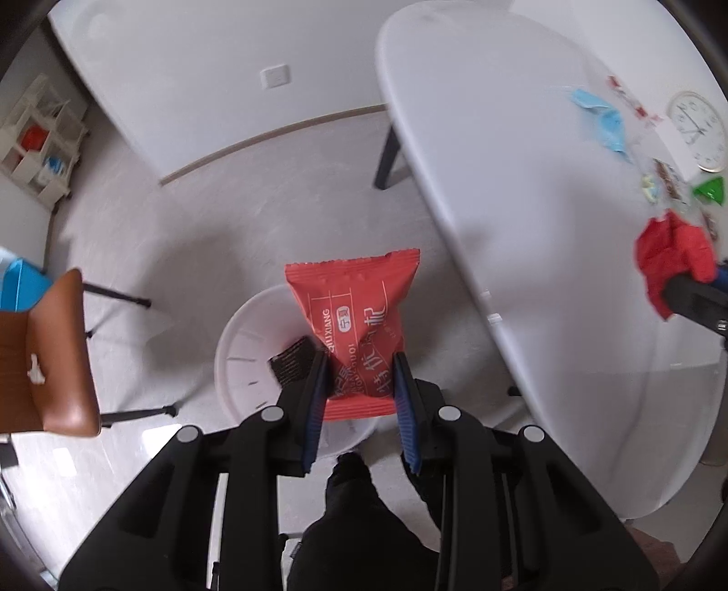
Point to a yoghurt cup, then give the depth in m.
not found

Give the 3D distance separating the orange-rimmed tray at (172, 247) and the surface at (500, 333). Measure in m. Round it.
no orange-rimmed tray in view

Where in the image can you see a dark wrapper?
(294, 364)

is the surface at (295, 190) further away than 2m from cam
no

